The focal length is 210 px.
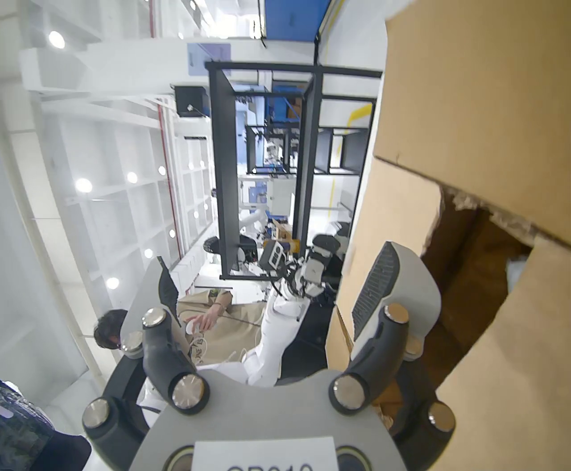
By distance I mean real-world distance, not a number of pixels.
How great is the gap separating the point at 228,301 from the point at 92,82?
3621 mm

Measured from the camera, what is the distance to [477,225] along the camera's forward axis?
0.26 metres

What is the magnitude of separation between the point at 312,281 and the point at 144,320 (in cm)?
40.0

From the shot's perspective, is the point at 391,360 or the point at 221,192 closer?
the point at 391,360

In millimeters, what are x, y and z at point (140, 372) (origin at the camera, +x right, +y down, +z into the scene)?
(-49, 48, 77)

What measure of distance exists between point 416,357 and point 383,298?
0.076ft

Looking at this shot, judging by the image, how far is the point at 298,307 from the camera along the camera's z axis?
1.875 ft

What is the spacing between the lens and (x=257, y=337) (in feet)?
3.03

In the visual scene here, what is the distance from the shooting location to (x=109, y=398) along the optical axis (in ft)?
0.21

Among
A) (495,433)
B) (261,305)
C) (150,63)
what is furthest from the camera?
(150,63)

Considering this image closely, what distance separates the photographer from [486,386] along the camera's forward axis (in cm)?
10.4

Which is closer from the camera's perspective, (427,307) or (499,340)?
(427,307)

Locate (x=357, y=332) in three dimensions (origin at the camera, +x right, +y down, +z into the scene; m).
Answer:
(0.032, 0.037, 0.084)

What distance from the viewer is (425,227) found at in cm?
15.1

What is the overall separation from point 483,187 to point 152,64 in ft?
12.26

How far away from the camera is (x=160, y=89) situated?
8.988ft

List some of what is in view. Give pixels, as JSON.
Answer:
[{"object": "pale scrap", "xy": [516, 268]}]

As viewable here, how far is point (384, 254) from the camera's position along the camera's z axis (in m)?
0.09
